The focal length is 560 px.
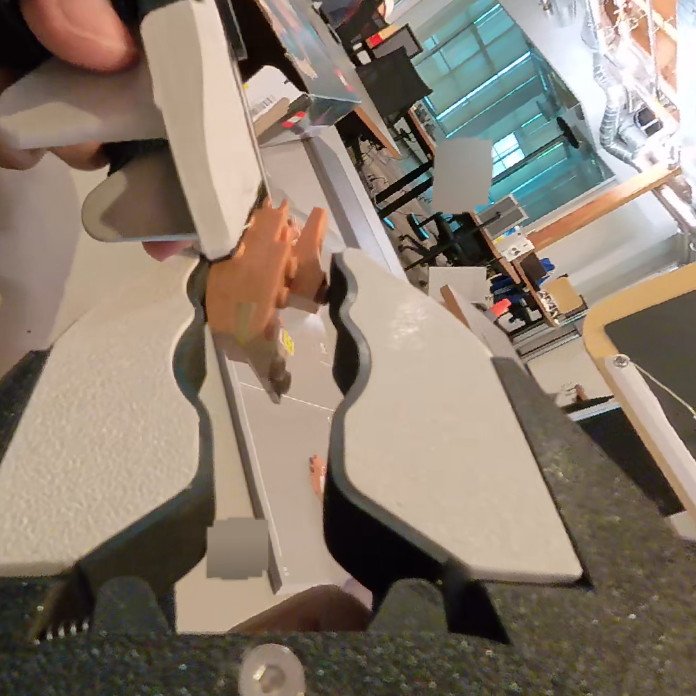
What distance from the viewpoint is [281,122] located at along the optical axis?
44.8 centimetres

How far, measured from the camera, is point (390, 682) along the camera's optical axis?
5.4cm

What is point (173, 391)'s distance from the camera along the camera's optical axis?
0.275 feet

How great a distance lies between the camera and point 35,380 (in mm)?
81

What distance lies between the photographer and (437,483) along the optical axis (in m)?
0.08

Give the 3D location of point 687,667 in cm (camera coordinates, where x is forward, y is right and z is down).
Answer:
(6.4, 3.2, 3.0)

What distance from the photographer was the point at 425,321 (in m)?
0.10

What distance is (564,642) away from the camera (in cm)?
6.4

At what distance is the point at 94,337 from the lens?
0.09 metres

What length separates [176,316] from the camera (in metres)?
0.10
